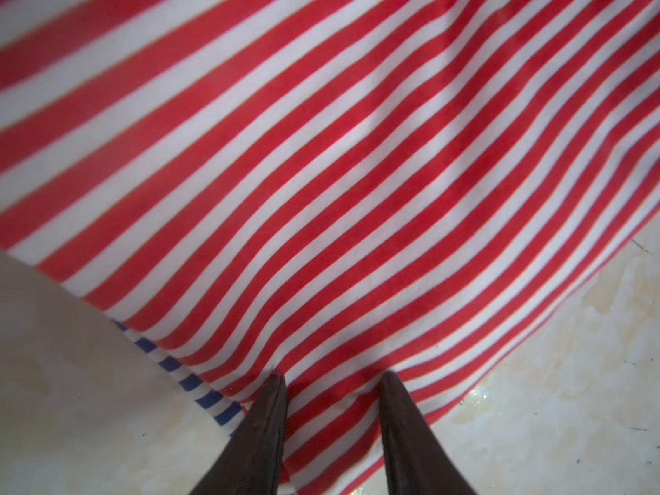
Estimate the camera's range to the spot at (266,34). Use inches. 2.7
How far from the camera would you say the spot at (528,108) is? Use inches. 3.5
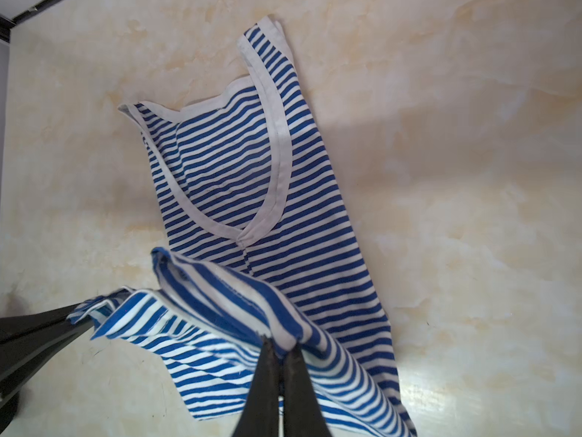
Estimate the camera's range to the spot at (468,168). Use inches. 7.8
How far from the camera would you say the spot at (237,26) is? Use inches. 10.9
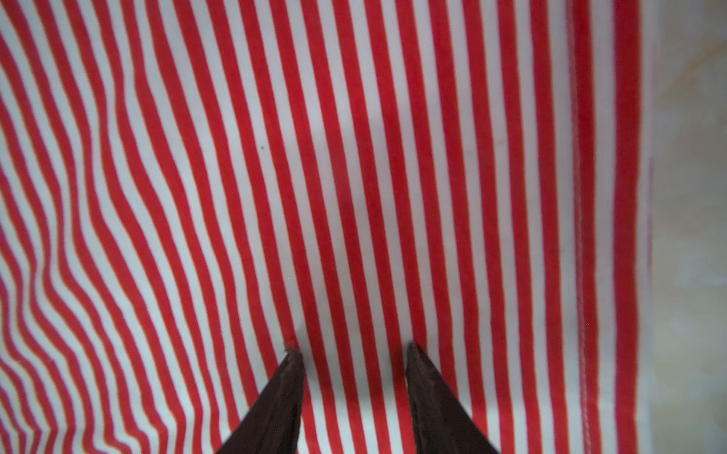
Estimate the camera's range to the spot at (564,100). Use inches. 3.0
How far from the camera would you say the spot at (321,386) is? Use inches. 3.9
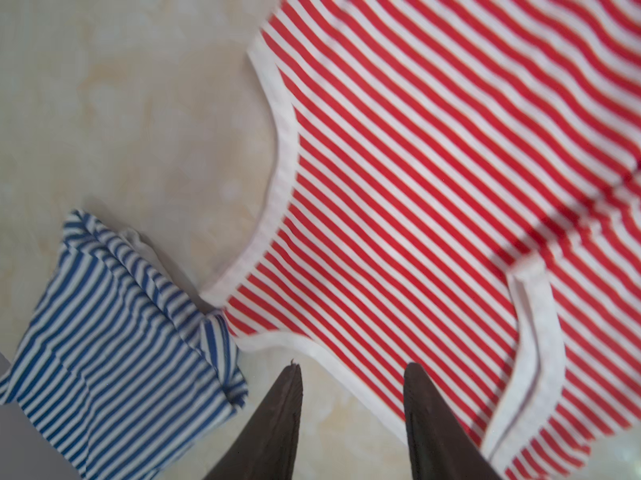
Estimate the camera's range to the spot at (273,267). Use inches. 7.9
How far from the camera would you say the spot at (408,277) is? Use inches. 6.7
